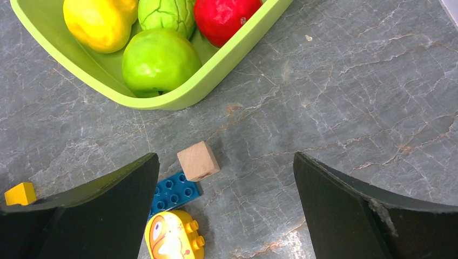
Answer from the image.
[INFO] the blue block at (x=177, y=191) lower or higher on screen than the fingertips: lower
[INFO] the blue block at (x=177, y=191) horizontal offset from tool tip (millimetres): left 52
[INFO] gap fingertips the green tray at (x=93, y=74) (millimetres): 170
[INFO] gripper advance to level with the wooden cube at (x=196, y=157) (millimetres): 42
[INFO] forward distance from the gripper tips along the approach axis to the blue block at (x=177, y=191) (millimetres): 23
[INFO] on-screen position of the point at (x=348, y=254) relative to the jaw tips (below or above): below
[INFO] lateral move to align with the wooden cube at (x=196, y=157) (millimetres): left 30
